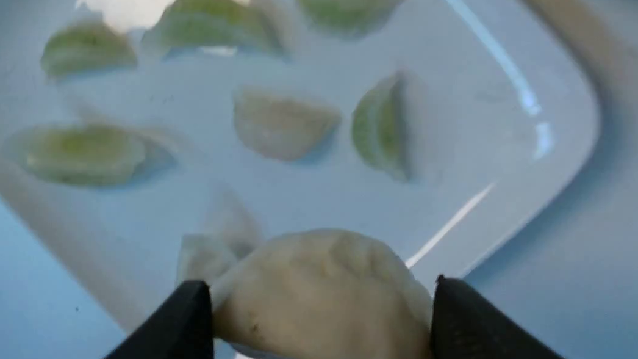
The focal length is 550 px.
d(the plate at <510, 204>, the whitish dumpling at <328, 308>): 0.145 m.
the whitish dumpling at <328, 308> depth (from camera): 0.102 m.
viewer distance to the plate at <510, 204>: 0.226 m.
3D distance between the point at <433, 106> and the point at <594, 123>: 0.060 m.
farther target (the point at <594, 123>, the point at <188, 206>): The point at <188, 206>.
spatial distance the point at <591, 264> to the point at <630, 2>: 0.107 m.
